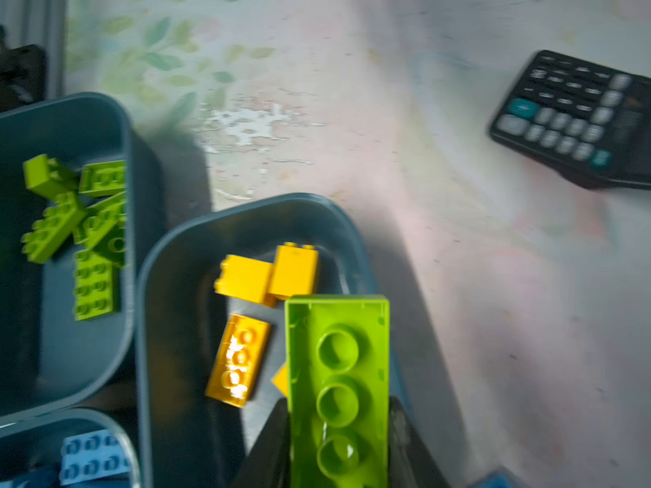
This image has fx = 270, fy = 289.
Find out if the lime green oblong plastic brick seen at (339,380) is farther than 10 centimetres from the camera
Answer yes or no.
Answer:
No.
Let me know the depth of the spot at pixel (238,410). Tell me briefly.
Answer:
22.9 centimetres, roughly.
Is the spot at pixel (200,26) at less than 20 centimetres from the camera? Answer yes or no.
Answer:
No.
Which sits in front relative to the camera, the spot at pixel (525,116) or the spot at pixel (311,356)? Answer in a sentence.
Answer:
The spot at pixel (311,356) is nearer the lens.
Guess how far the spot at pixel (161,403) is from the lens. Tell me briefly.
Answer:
Maybe 18.4 centimetres.
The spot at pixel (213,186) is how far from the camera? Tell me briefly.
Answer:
Estimated at 29.5 centimetres.
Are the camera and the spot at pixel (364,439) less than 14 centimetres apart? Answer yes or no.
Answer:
Yes.
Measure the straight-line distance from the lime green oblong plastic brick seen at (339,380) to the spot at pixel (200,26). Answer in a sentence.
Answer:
I get 44.2 centimetres.
